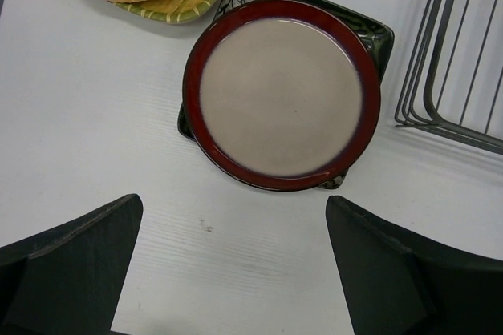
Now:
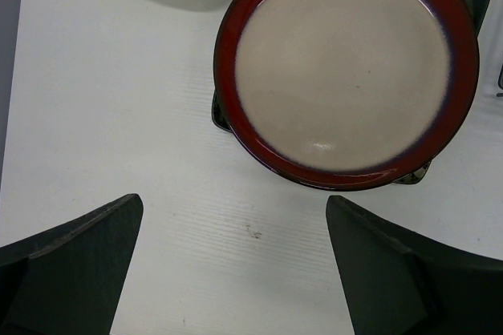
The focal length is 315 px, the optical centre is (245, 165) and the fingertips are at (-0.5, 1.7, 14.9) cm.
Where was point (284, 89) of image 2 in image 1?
[239, 108]
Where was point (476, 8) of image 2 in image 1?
[380, 62]
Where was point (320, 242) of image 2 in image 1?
[262, 235]
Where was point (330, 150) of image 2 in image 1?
[273, 159]
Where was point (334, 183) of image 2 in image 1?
[275, 184]
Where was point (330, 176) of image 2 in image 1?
[272, 179]
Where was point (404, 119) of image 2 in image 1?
[328, 139]
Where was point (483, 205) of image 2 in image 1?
[384, 208]
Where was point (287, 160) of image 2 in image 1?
[239, 165]
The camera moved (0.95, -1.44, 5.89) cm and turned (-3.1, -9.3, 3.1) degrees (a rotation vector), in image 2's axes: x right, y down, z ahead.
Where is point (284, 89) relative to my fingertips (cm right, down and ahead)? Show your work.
Match in image 1: (239, 108)
Lens distortion: small
Without the rotation = (239, 108) rotated by (3.1, 9.3, -3.1) degrees = (287, 89)
Shift in x = 287 - 284 = 3 px, too small to triangulate
Depth ~ 26.3 cm
Right of the camera = (x - centre x) * depth / focal length = (284 - 245) * 26.3 / 315 = 3.3 cm
Down from the camera = (y - centre y) * depth / focal length = (89 - 165) * 26.3 / 315 = -6.3 cm
From the fingertips = (right, down, depth) - fingertips = (3.3, -6.3, 26.3) - (-0.5, 1.7, 14.9) = (3.8, -8.0, 11.4) cm
Would the fingertips close on that exact spot? no
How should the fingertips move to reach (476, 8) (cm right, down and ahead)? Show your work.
Match in image 1: (380, 62)
Lens distortion: small
Without the rotation = (380, 62) rotated by (3.1, 9.3, -3.1) degrees = (442, 23)
Shift in x = 442 - 476 = -34 px
Pixels from centre = 442 - 245 = 197 px
Depth = (focal length * move right - pixels from centre * move ahead) / shift = (315 * 0.95 - 197 * 5.89) / (-34) = (299.25 - 1160.33) / (-34) = -861.08 / (-34) = 25.3 cm
Right of the camera ~ 18.8 cm
Down from the camera ~ -12.8 cm
From the fingertips = (right, down, depth) - fingertips = (18.8, -12.8, 25.3) - (-0.5, 1.7, 14.9) = (19.3, -14.5, 10.4) cm
Would the fingertips close on that exact spot? no
